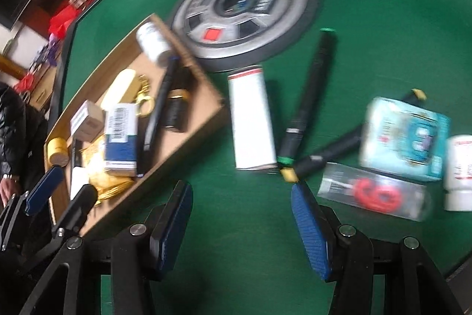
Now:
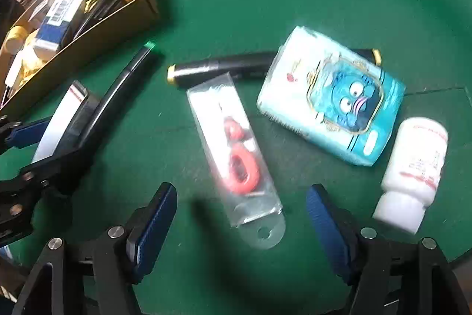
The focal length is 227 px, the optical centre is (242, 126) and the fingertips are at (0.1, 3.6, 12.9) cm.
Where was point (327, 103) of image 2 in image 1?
[408, 149]
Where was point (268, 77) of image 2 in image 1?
[368, 144]
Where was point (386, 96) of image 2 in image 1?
[439, 129]
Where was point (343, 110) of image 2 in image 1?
[418, 150]
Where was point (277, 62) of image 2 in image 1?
[372, 132]
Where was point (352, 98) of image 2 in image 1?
[421, 139]
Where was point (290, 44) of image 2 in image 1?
[376, 114]
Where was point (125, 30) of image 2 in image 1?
[209, 135]
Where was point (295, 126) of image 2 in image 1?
[393, 171]
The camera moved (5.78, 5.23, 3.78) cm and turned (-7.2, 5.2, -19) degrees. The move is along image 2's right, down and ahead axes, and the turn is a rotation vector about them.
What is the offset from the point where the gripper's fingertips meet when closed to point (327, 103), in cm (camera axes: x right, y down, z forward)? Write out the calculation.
Same point in image 1: (408, 149)
Lens distortion: too large to triangulate
Depth ~ 11.6 cm
Right of the camera ~ 4.6 cm
Down from the camera ~ -1.2 cm
From the fingertips = (right, down, depth) - fingertips = (4.6, -1.2, 11.6) - (0.1, 3.6, 12.9) = (4.5, -4.8, -1.3) cm
Would closing now pinch that exact spot? no
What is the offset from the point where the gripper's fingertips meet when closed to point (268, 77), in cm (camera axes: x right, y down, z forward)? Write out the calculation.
Same point in image 1: (368, 144)
Lens distortion: too large to triangulate
Depth ~ 12.5 cm
Right of the camera = (x - centre x) * depth / focal length = (268 - 242) * 12.5 / 227 = 1.4 cm
Down from the camera = (y - centre y) * depth / focal length = (77 - 126) * 12.5 / 227 = -2.7 cm
From the fingertips = (right, down, depth) - fingertips = (1.4, -2.7, 12.5) - (0.1, 3.6, 12.9) = (1.3, -6.3, -0.4) cm
Would closing now pinch that exact spot? no
